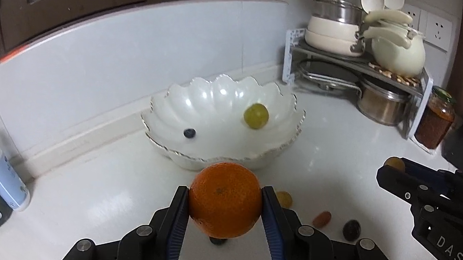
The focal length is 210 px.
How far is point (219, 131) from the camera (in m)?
0.41
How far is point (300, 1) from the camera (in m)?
0.54
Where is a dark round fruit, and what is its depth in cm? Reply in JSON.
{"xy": [351, 229], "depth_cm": 21.5}
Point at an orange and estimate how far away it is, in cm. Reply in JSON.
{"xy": [224, 200], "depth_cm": 10.1}
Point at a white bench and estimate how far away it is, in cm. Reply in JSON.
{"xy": [97, 196], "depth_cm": 29.0}
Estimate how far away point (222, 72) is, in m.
0.52
